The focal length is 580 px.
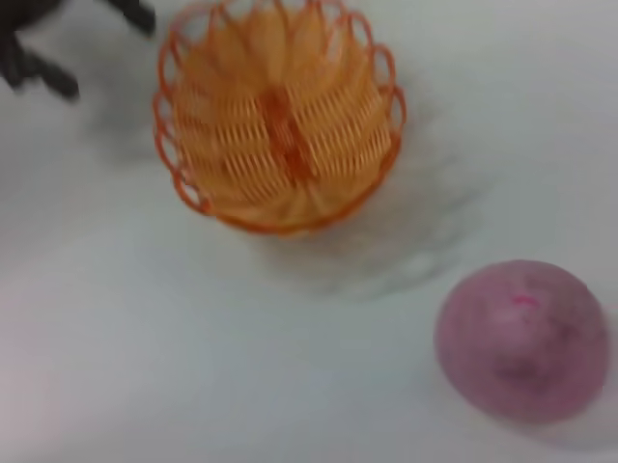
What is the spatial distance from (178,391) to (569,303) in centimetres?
17.7

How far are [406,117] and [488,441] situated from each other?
177mm

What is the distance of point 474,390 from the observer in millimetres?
239

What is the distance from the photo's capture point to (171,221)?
1.072ft

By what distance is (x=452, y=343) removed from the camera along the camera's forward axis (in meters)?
0.246

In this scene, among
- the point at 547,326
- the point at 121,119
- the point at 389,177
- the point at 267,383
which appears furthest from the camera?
the point at 121,119

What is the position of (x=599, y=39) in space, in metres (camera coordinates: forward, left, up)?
(0.335, -0.161, 0.110)

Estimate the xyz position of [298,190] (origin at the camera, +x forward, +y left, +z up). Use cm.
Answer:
(31.2, 0.9, 2.3)

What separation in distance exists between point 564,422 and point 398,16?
10.23 inches

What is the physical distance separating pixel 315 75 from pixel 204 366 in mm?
177

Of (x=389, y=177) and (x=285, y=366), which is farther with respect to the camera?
(x=389, y=177)

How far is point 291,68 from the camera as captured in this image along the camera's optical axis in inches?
13.87

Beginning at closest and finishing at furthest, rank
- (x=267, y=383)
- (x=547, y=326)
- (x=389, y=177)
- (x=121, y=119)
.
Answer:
(x=547, y=326)
(x=267, y=383)
(x=389, y=177)
(x=121, y=119)

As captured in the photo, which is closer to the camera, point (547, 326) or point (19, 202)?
point (547, 326)

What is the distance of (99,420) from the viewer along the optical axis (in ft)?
0.910

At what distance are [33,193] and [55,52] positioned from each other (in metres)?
0.126

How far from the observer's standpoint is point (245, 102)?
347 mm

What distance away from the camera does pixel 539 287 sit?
23.0 cm

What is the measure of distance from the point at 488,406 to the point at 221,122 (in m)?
0.207

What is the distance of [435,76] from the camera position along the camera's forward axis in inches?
13.58

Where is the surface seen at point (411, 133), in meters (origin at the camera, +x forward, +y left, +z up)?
(0.327, -0.054, 0.056)

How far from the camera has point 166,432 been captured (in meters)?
0.269
